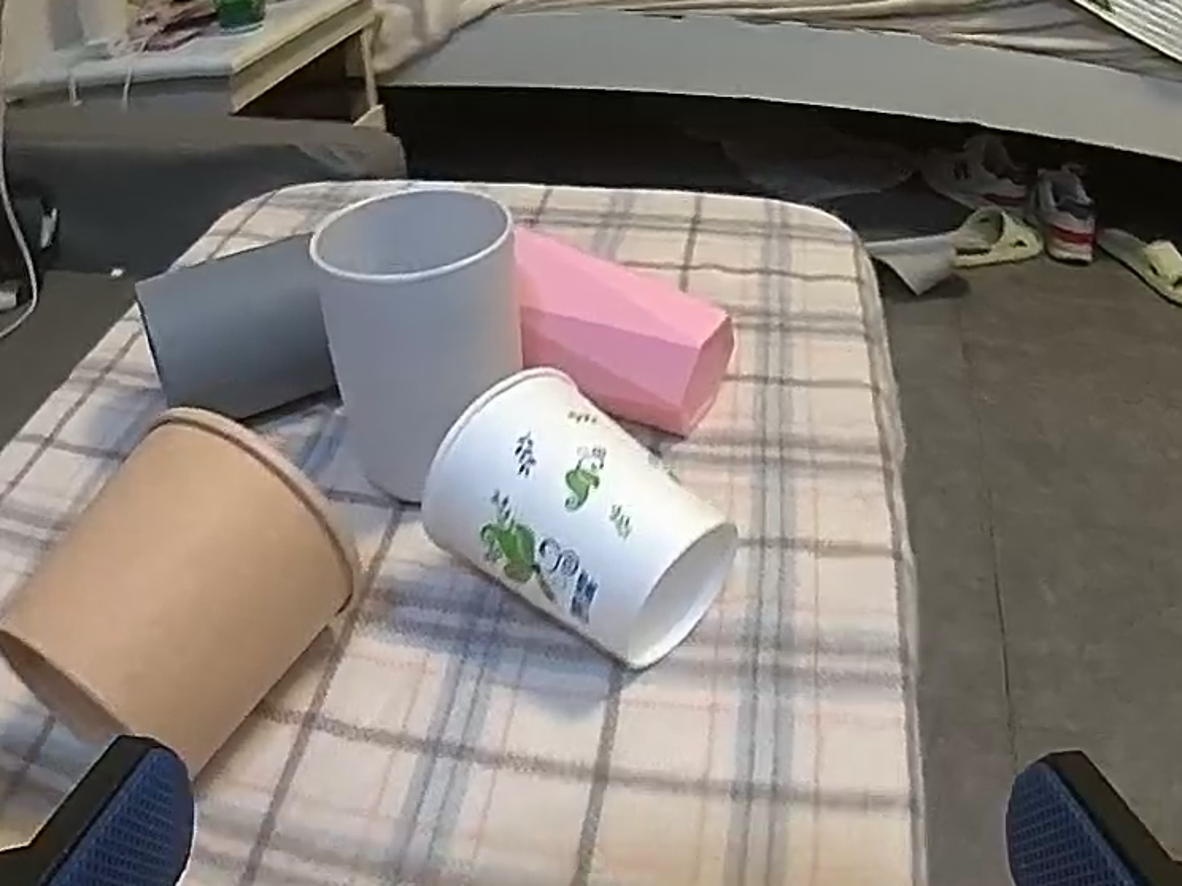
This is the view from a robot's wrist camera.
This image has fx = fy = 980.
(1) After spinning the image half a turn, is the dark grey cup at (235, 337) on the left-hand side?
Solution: no
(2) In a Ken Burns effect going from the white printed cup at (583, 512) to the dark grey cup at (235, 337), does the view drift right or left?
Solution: left
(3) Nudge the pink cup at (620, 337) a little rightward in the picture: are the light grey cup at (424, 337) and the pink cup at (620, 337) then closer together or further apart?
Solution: further apart
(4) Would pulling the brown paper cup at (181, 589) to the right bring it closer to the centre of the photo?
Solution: yes
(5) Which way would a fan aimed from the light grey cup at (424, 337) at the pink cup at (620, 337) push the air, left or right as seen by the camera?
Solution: right
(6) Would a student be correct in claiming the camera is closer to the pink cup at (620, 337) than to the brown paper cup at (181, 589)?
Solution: no
